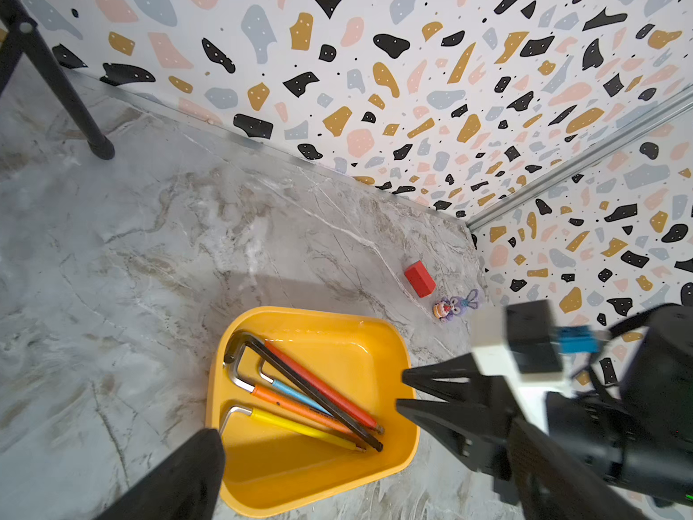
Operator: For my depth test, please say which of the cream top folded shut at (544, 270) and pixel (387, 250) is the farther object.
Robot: not in view
Operator: Out of pixel (208, 120) and pixel (79, 168), which one is the farther away?
Robot: pixel (208, 120)
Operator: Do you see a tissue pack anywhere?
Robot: no
Operator: Which object, the terrazzo-patterned wall at (406, 85) or pixel (425, 203), has more distance to the camera?
Robot: pixel (425, 203)
